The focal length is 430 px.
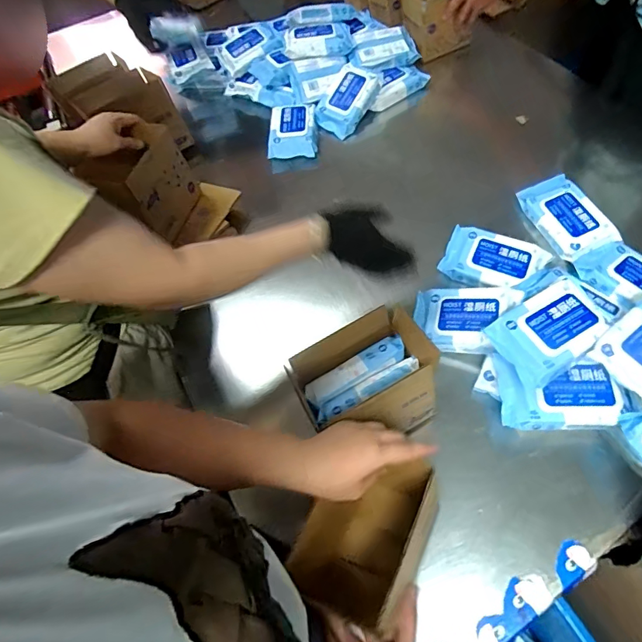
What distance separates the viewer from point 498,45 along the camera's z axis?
3.845ft

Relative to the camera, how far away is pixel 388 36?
0.97 m

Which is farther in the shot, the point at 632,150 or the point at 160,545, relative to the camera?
the point at 632,150

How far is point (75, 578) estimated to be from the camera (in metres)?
0.24

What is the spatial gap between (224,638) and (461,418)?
1.565 feet

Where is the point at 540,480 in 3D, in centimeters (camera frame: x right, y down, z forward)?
(31.2, 22.2, 60.2)

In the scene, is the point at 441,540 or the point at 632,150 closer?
the point at 441,540

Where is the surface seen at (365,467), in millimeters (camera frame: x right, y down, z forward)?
(51, 148, 466)

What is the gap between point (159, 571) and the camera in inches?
10.38

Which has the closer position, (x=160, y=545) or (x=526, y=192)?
(x=160, y=545)

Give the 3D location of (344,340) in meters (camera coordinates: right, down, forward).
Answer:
(0.038, 0.023, 0.604)

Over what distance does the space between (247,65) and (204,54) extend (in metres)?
0.11

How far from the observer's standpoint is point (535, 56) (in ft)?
3.87

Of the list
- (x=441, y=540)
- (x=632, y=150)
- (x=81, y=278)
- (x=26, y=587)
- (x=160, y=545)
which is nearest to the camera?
(x=26, y=587)

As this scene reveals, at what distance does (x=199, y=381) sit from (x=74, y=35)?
5.268 ft

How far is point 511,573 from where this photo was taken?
56.2cm

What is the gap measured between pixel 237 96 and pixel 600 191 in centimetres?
100.4

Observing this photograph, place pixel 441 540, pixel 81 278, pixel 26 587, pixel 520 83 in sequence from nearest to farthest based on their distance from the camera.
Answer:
pixel 26 587 → pixel 81 278 → pixel 441 540 → pixel 520 83

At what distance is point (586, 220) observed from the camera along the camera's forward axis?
0.70m

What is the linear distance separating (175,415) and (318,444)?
144 mm

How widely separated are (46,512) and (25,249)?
262 mm

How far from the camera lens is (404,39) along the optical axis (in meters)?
0.95

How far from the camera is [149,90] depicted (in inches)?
36.16
